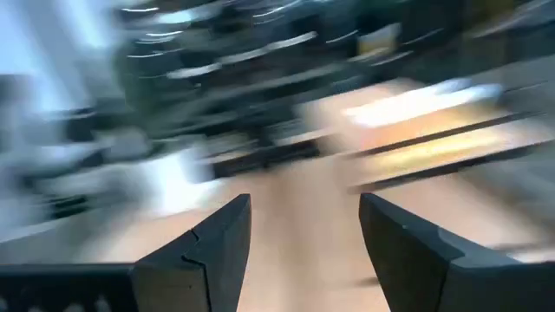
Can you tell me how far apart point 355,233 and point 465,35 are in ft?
7.743

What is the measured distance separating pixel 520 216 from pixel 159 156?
0.615 metres

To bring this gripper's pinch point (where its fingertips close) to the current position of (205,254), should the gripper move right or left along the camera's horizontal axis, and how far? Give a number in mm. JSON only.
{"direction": "left", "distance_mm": 28}

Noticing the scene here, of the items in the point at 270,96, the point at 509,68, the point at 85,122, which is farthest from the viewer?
the point at 509,68

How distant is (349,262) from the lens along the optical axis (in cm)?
38.8

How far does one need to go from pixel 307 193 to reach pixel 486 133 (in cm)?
32.9

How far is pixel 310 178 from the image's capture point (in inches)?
24.58

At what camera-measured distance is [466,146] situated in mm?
304

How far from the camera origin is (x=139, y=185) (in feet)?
1.881

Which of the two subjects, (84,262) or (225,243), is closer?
(225,243)

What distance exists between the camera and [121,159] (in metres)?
0.588

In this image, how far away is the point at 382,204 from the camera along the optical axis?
0.091m

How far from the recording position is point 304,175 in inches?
25.30

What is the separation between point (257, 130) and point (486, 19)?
2421mm

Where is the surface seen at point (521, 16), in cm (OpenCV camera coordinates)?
(186.8, -109.6, 218.7)

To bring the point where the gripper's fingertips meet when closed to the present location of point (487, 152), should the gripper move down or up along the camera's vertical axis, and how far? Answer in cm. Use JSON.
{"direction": "up", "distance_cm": 2.2}

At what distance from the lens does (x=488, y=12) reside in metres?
2.182

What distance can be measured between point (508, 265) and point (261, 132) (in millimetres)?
713

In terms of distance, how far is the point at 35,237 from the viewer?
0.647 m

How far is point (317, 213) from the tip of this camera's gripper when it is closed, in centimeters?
40.7

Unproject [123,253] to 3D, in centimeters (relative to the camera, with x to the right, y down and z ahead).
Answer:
(-29.6, 18.2, 51.8)

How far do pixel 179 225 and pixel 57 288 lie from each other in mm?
570

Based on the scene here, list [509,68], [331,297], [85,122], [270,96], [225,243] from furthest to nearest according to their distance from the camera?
[509,68] > [270,96] > [85,122] > [331,297] > [225,243]

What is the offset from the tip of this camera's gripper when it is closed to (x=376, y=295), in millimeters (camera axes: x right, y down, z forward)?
(101, 148, 222)

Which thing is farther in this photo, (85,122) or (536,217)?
(85,122)

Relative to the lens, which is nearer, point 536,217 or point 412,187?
point 536,217

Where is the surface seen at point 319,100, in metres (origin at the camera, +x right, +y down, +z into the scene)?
(0.083, -0.124, 0.636)
